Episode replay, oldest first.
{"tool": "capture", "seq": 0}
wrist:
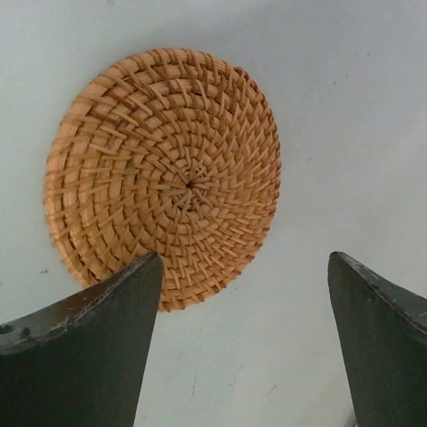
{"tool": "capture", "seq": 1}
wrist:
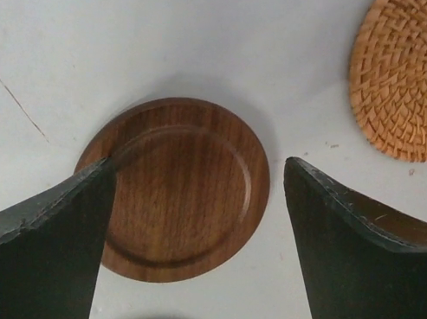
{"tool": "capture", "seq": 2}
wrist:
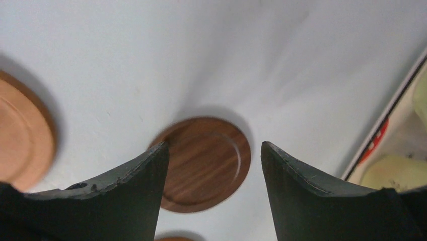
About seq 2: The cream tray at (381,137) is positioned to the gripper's right.
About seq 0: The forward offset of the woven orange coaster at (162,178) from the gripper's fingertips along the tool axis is 0.9 inches.
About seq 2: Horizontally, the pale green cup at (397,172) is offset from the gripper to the right.
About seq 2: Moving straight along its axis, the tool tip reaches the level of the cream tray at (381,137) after 2.2 inches.
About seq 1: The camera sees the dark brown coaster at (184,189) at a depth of 6.4 inches.
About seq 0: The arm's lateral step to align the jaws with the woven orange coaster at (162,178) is 1.2 inches to the left.
